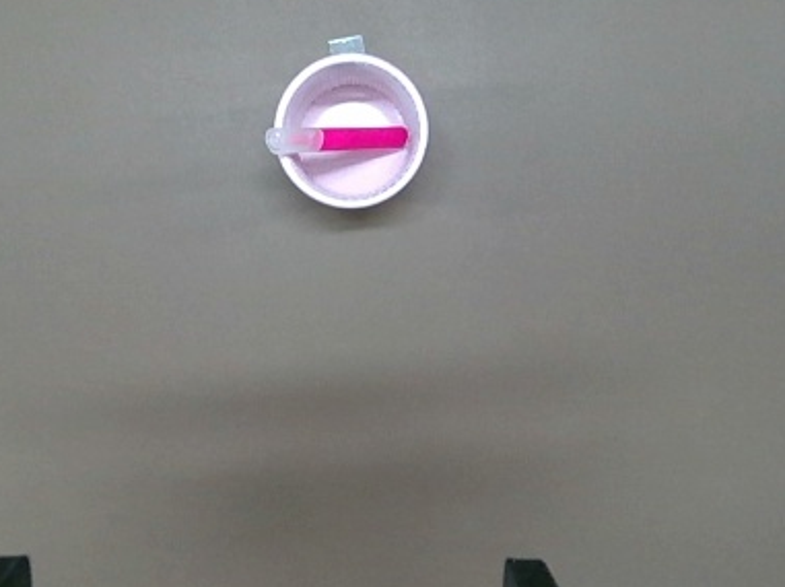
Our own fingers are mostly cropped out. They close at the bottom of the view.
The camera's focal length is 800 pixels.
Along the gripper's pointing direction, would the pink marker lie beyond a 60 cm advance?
no
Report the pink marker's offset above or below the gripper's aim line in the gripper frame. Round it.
up 11 cm
